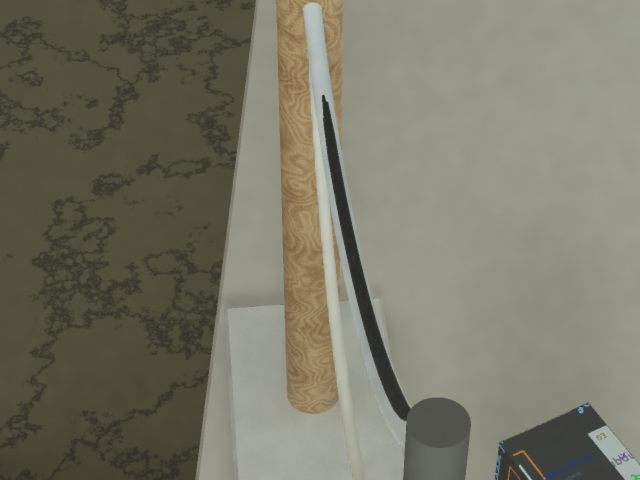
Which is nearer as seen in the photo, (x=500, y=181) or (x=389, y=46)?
(x=500, y=181)

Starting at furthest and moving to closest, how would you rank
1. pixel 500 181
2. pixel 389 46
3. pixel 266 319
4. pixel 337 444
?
pixel 389 46 > pixel 500 181 > pixel 266 319 > pixel 337 444

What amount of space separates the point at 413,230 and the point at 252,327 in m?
0.13

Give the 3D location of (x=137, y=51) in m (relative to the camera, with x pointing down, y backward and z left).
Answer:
(-0.259, -2.187, 0.250)

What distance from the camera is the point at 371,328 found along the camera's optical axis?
1.462 ft

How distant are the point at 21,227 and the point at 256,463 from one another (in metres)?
1.22

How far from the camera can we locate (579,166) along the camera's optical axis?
94.8cm

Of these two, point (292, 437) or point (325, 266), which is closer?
point (325, 266)

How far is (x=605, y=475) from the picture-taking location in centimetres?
55.9

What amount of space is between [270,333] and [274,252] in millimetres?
77

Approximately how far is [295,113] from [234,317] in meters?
0.21

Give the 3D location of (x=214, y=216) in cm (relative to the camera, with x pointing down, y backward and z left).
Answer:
(-2.9, -195.9, 13.0)

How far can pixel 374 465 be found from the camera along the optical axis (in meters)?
0.77

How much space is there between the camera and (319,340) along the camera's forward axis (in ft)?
2.48

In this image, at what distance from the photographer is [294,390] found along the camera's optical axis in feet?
2.59

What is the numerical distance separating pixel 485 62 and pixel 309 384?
0.32 m

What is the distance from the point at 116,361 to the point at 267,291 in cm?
94.6

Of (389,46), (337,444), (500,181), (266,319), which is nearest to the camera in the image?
(337,444)

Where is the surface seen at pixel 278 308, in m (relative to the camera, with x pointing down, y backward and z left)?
(0.036, -0.846, 0.022)

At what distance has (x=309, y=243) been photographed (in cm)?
71.0

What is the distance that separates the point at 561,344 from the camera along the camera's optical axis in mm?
850

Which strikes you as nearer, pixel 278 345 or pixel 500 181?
pixel 278 345

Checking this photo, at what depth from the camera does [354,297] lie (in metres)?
0.48
